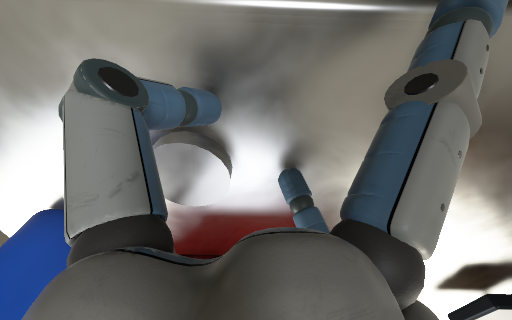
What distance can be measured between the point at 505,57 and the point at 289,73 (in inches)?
5.12

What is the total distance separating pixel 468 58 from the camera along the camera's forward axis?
0.06m

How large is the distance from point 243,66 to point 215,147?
0.06m

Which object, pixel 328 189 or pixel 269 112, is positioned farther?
pixel 328 189

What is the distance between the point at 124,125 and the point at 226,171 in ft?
0.34

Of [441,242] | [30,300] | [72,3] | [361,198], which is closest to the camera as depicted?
[361,198]

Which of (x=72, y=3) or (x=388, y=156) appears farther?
(x=72, y=3)

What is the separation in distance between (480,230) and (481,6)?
280 mm

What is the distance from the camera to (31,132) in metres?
0.16

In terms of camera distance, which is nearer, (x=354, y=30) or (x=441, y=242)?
(x=354, y=30)

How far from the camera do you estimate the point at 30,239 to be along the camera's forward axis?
0.18m

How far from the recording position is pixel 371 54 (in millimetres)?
123

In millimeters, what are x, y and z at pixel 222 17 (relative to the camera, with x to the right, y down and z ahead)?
(-18, -78, 112)

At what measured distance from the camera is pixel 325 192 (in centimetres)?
19.8

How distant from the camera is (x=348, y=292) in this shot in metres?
0.03

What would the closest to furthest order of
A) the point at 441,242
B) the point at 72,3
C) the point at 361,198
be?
the point at 361,198 → the point at 72,3 → the point at 441,242

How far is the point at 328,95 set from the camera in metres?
0.14

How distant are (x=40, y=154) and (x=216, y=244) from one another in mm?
193

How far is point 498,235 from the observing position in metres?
0.24

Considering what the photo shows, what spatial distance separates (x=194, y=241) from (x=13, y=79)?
212 mm

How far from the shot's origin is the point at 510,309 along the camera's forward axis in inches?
11.29

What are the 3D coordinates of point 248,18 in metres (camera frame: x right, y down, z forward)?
(-0.004, -0.078, 0.112)

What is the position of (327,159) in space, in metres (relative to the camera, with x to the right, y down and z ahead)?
(0.061, 0.000, 0.173)
